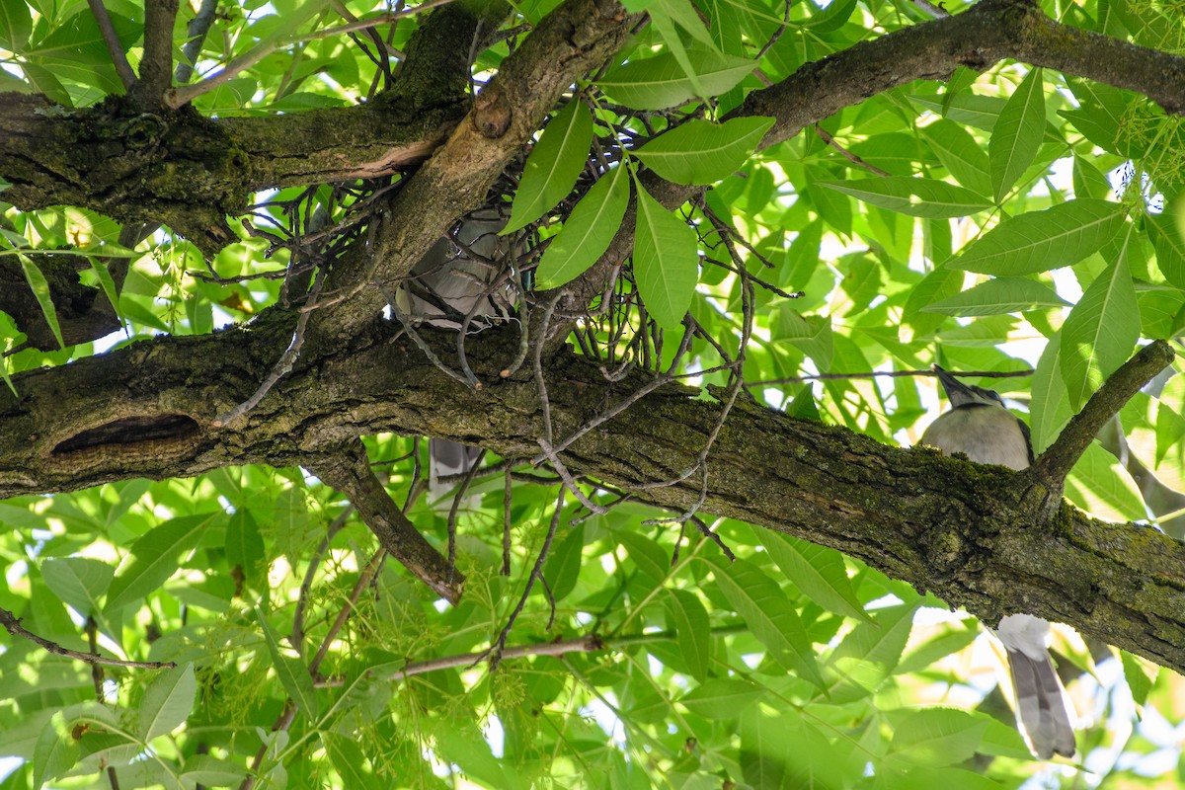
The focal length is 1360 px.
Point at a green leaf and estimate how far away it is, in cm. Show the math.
Position in the image: (912, 196)
Edges: (818, 184), (990, 205)
Span in pixels = √((990 - 818)² + (205 - 184)²) = 173 px
Real span ≈ 11.5 cm
Distance = focal length × real span / span in pixels = 1360 × 11.5 / 173 = 90.4 cm
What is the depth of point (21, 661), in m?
1.03
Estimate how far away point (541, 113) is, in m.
0.76
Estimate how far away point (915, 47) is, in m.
0.80
